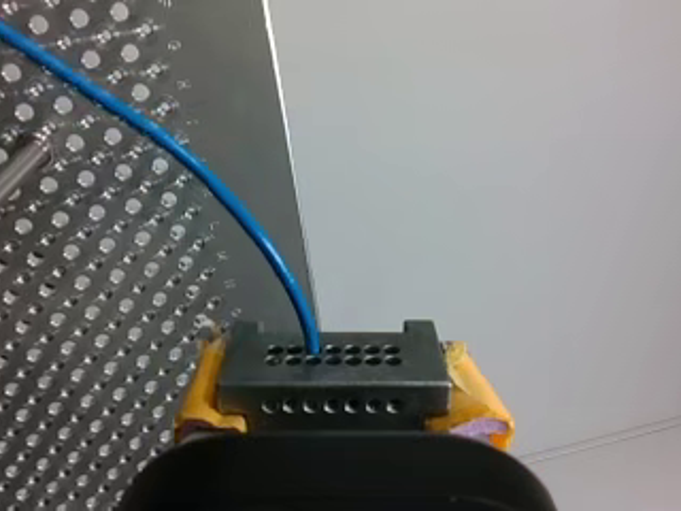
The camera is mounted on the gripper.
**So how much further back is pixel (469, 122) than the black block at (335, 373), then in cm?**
Approx. 89.3 cm.

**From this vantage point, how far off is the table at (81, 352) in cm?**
Approx. 38.7 cm.

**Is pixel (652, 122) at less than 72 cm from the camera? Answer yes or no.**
No.

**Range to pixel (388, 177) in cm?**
Approx. 100.7 cm.

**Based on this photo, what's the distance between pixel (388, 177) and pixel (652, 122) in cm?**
Approx. 49.2 cm.

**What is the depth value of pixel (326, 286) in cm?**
Approx. 105.1 cm.

